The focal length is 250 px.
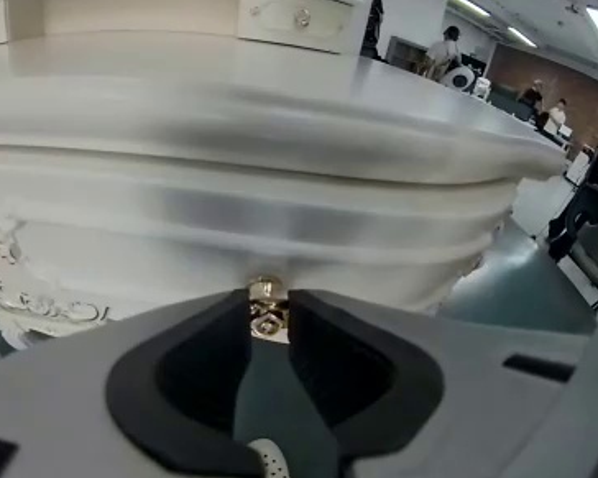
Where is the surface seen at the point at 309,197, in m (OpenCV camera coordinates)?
(0.005, -0.017, 0.103)

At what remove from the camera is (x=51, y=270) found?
0.111 metres

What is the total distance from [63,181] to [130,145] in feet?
0.140

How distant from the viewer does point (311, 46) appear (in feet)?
0.945

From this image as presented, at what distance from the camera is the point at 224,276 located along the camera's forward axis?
0.117 m

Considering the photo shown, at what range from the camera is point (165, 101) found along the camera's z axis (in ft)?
0.246

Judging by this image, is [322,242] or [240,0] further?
[240,0]

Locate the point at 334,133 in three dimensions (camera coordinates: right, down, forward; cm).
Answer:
(1.5, -4.2, 9.4)

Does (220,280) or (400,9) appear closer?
(220,280)

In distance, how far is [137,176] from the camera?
0.090 meters

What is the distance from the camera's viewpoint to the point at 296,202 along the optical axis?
102mm

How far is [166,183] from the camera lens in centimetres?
9.2

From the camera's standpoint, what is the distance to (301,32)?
0.875 feet

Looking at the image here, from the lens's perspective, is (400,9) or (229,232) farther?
(400,9)

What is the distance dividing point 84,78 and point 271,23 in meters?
0.305

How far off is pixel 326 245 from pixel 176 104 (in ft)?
0.293

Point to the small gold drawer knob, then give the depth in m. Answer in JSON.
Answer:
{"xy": [268, 309], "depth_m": 0.118}

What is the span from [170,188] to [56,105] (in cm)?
5.8
